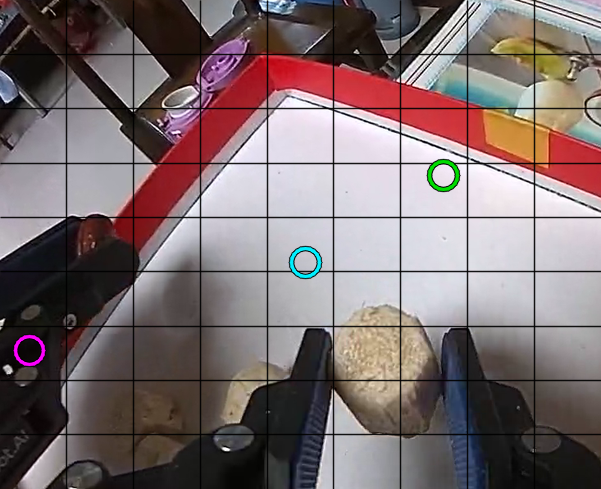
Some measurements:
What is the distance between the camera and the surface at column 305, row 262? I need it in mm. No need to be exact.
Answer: 190
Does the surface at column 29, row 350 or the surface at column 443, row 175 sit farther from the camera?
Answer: surface at column 443, row 175
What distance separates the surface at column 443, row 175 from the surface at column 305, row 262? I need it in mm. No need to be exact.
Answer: 60
